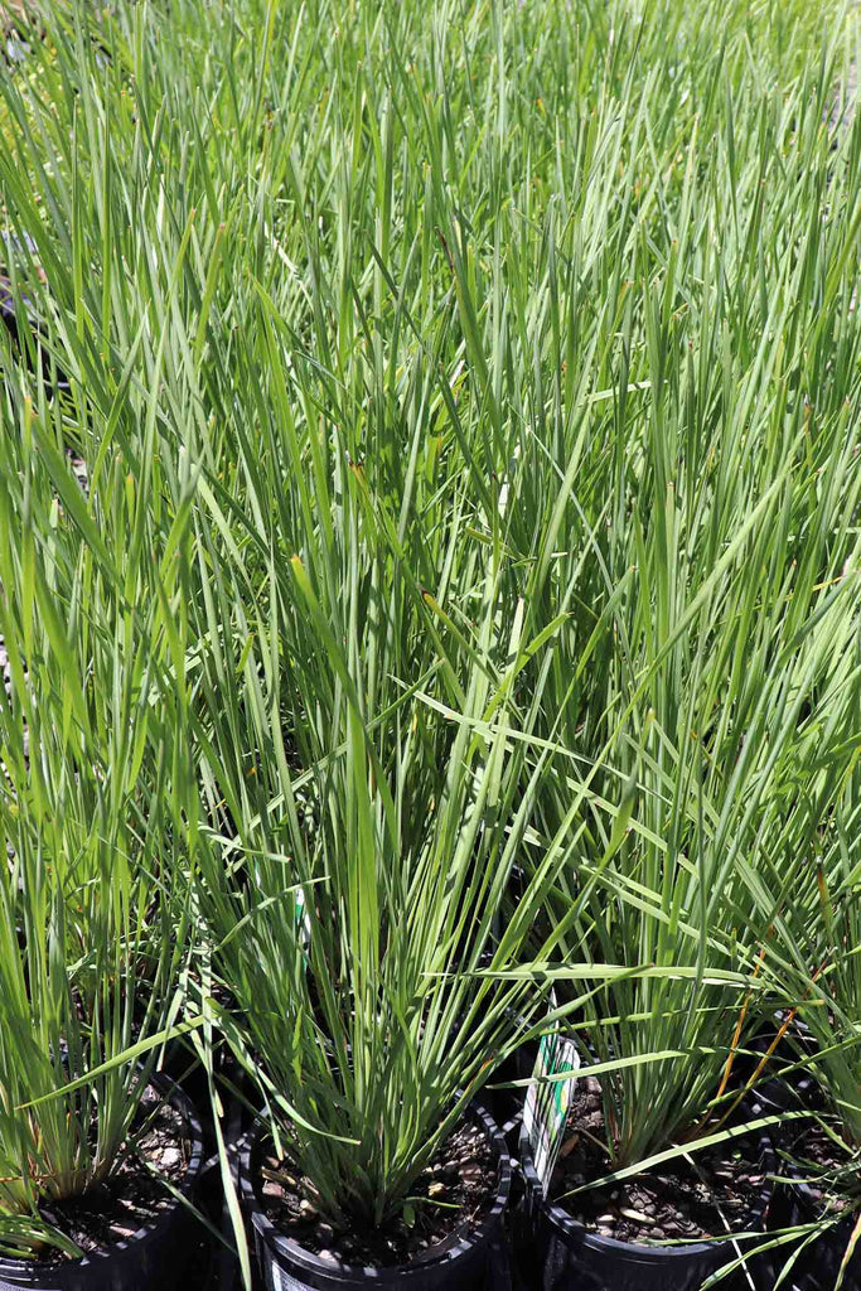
- How wide should I open the fingers to get around the pot rim at (383, 1272)?
A. 4.1 cm B. 8.1 cm C. 15.9 cm D. 31.2 cm
- C
- How far back from the lens is the plant tag in pot at (550, 1103)?
A. 107.2 cm B. 153.0 cm
- A
